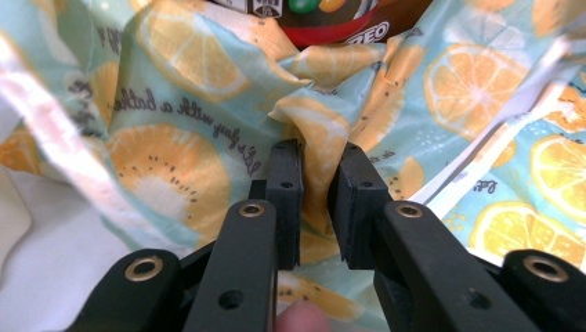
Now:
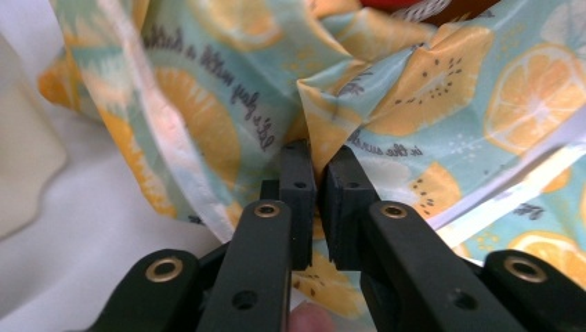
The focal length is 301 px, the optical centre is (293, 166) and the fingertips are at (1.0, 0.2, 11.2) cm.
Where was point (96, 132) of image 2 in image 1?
[63, 192]
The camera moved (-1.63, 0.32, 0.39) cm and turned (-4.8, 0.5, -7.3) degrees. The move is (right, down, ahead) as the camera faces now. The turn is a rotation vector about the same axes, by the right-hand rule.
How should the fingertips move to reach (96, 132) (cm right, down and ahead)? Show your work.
Same point in image 1: (63, 192)
Lens distortion: small
Without the rotation = (63, 192) rotated by (4.8, -0.5, 7.3) degrees = (59, 137)
Disparity in x = 59 − 96 = -37 px
Pixels from centre = 59 − 293 = -234 px
Depth = (focal length × move right − pixels from centre × move ahead) ÷ disparity = (301 × (-1.63) − (-234) × 0.39) ÷ (-37) = (-490.63 − (-91.26)) ÷ (-37) = -399.37 ÷ (-37) = 10.8 cm
Right of the camera = (x − centre x) × depth ÷ focal length = (96 − 293) × 10.8 ÷ 301 = -7.1 cm
Down from the camera = (y − centre y) × depth ÷ focal length = (132 − 166) × 10.8 ÷ 301 = -1.2 cm
From the fingertips = (right, down, depth) − fingertips = (-7.1, -1.2, 10.8) − (1.0, 0.2, 11.2) = (-8.1, -1.4, -0.4) cm
Between the fingers? no
